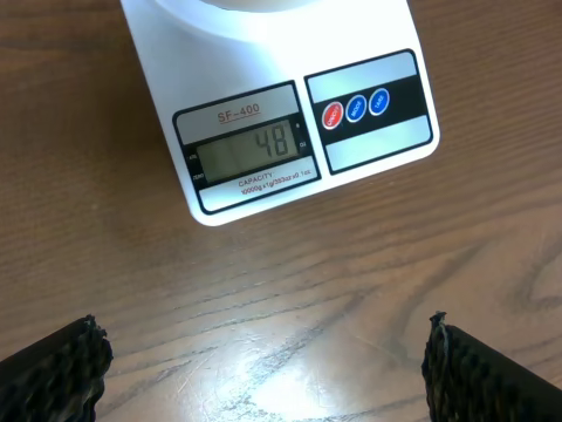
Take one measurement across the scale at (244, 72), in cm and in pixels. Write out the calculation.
Physical size ≈ 15.1 cm
Edge pixels: (159, 116), (416, 32)
Apparent size = √((416 − 159)² + (116 − 32)²) = 270 px
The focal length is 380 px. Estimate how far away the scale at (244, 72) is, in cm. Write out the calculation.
Distance from the camera = focal length × physical size ÷ apparent size = 380 × 15.1 ÷ 270 = 21.3 cm
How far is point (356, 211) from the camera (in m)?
0.230
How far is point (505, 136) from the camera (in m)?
0.249
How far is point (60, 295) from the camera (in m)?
0.200
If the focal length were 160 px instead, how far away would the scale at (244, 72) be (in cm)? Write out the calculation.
Distance from the camera = focal length × physical size ÷ apparent size = 160 × 15.1 ÷ 270 = 8.9 cm
